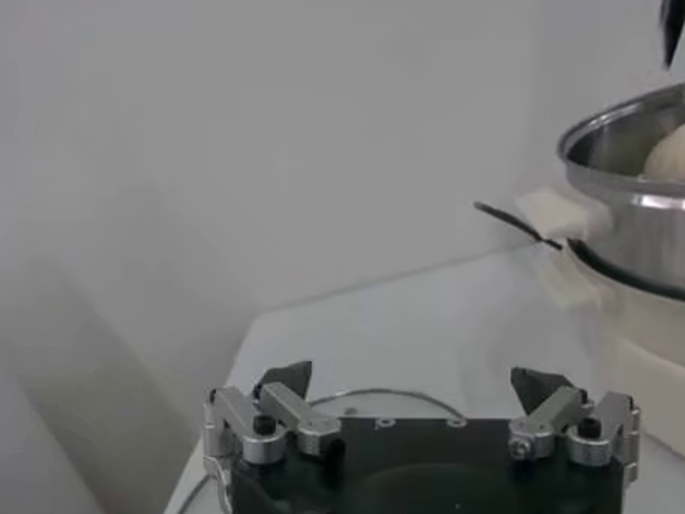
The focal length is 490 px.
Looking through the camera, the spot at pixel (236,39) is about 64.0 cm away.
The range from the camera to the spot at pixel (51,484) is 73.5 cm.
As the crow flies, the spot at pixel (51,484) to the spot at pixel (355,180) is 61.1 cm.
The distance between the lens and the spot at pixel (564,179) is 34.9 cm.
Looking through the camera, the spot at pixel (361,186) is about 70.5 cm away.
The spot at pixel (355,180) is at a depth of 70.3 cm.
